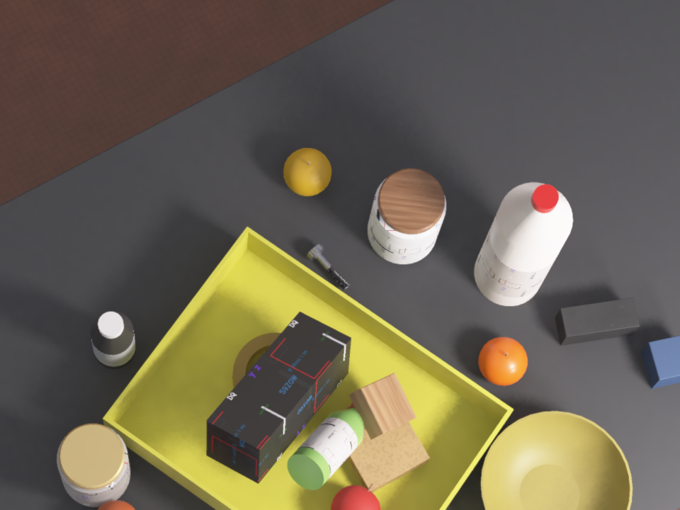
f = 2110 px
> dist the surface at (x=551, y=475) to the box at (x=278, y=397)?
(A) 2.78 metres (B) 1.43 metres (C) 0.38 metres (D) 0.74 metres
C
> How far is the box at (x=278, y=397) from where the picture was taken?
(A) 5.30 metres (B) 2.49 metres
B
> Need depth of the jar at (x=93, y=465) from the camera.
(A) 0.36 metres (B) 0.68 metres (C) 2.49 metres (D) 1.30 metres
C
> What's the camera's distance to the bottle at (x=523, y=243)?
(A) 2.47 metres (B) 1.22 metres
A
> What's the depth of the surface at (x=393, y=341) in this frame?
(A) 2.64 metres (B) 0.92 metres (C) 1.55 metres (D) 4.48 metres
A
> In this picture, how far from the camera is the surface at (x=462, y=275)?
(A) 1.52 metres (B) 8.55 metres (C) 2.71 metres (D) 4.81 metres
C
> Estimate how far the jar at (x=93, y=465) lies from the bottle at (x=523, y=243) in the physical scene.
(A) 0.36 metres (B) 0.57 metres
B
